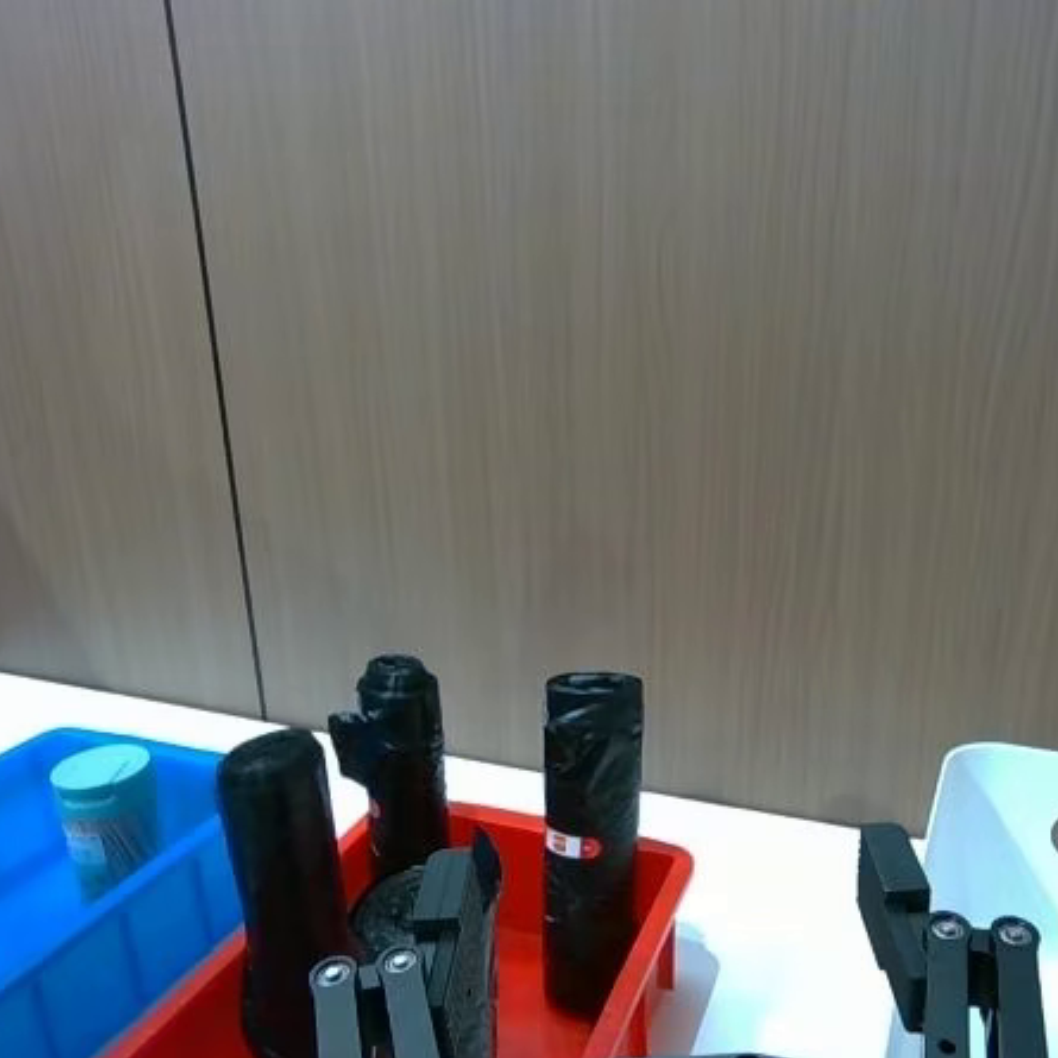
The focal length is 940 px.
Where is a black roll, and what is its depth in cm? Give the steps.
Location: (590, 707)
Edges: (548, 845), (633, 845)
Apparent size = 633 - 548 = 85 px
Physical size ≈ 4.0 cm
Distance from the camera = focal length × physical size / apparent size = 940 × 4.0 / 85 = 44.2 cm
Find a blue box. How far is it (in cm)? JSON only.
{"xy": [15, 980], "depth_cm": 37.9}
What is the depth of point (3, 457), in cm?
74.5
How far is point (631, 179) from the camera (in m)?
0.540
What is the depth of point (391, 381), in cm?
62.6
